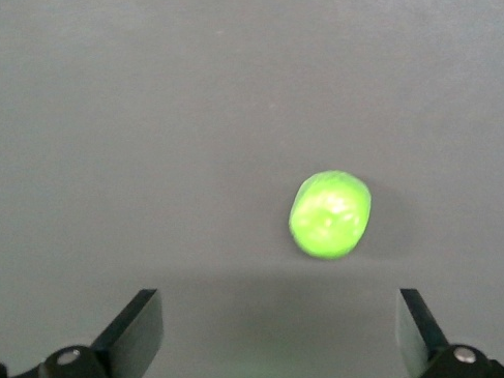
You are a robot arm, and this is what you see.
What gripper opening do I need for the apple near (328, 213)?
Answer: Approx. 63 millimeters
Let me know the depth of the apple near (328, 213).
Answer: Approx. 320 millimeters
